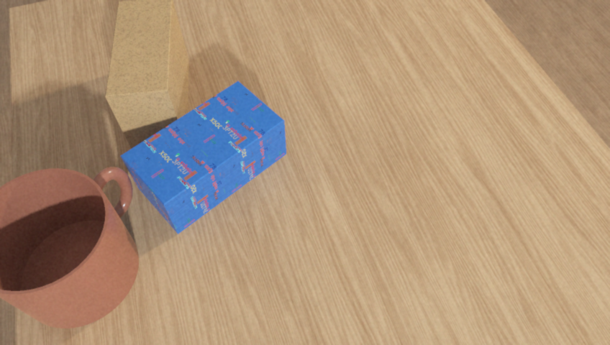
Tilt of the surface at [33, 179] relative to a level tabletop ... 90°
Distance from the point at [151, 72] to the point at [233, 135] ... 8.8 centimeters
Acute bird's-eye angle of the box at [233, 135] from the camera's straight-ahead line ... 48°
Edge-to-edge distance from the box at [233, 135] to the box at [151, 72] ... 0.6 centimeters
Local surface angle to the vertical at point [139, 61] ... 90°
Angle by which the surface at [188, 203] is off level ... 90°
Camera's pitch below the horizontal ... 57°
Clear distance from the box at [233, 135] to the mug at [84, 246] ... 0.5 centimeters
